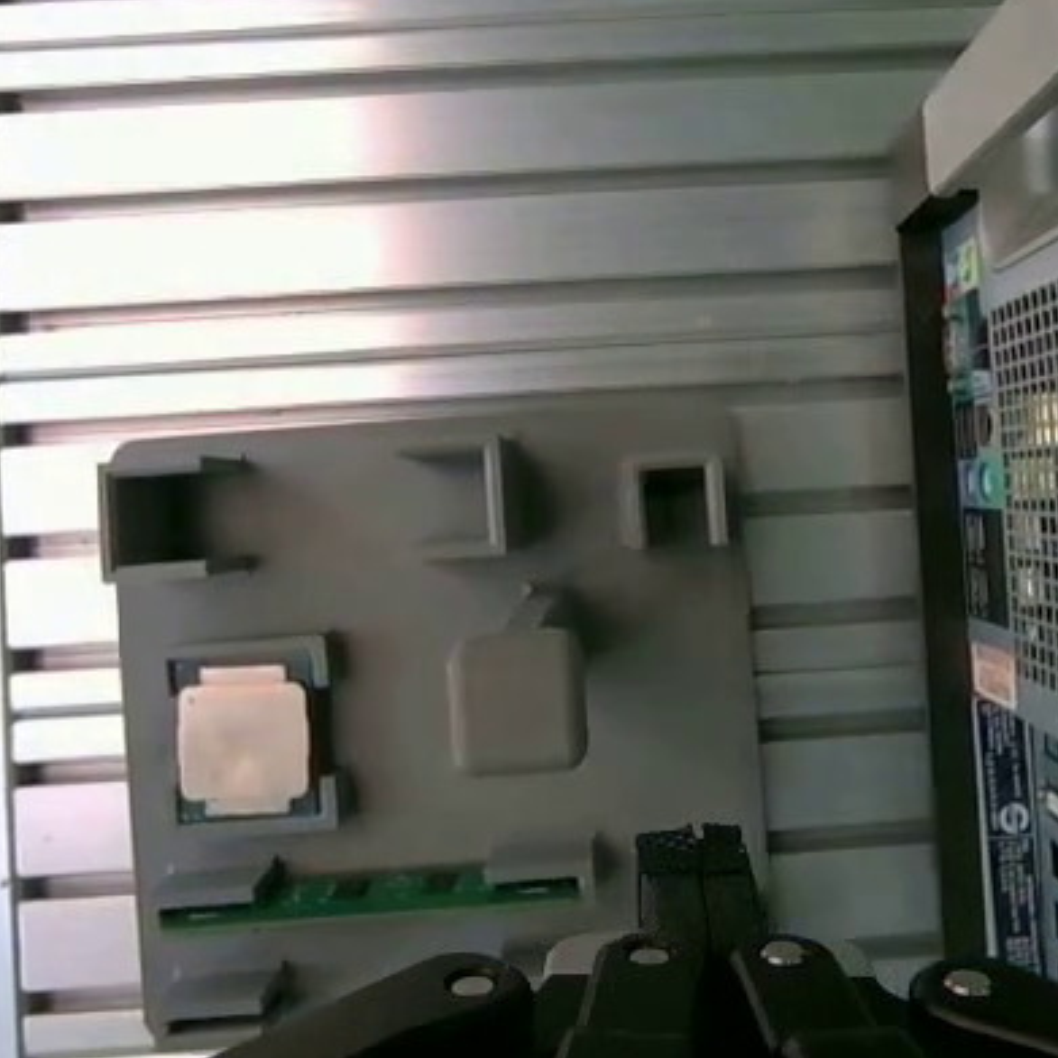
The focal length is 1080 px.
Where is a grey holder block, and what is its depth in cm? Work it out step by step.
Position in the image: (672, 493)
Edge pixels: (621, 505), (726, 498)
Span in pixels = √((726 − 621)² + (505 − 498)²) = 105 px
Physical span ≈ 3.3 cm
Depth = focal length × physical span ÷ span in pixels = 1080 × 3.3 ÷ 105 = 33.9 cm
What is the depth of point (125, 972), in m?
0.372
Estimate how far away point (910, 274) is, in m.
0.368
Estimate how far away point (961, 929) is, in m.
0.363
